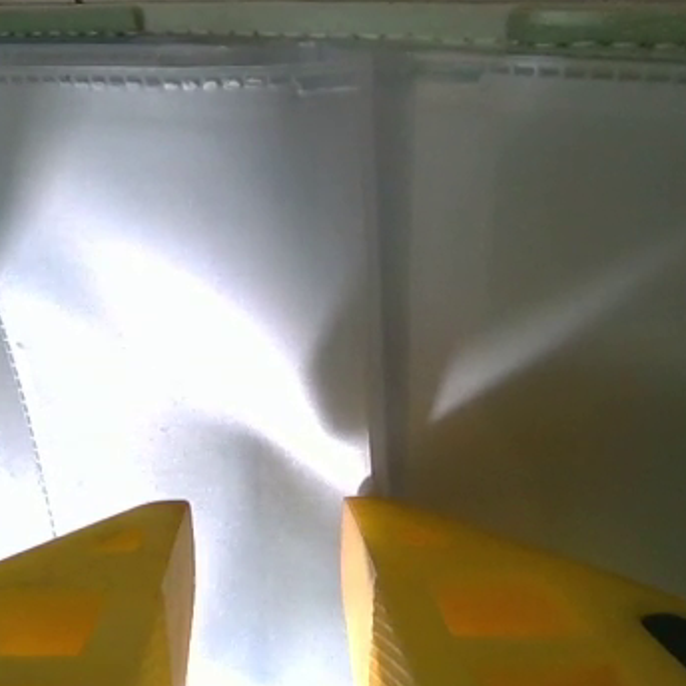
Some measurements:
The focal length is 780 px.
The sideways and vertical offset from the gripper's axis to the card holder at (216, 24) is 0.6 cm left and 5.6 cm up.
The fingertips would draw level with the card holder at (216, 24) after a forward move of 2.2 cm.
